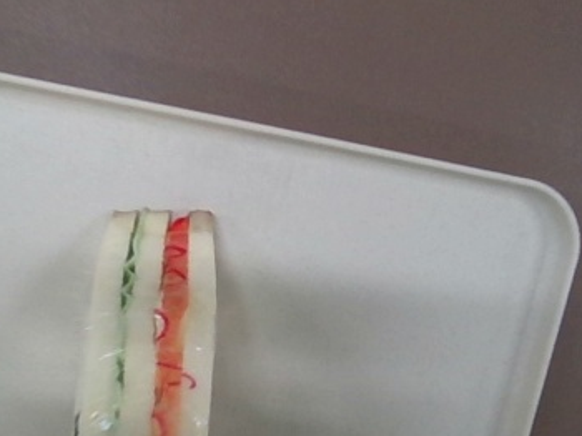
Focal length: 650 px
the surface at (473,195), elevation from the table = 0.0 cm
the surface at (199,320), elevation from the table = 6.6 cm
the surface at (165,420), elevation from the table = 8.8 cm
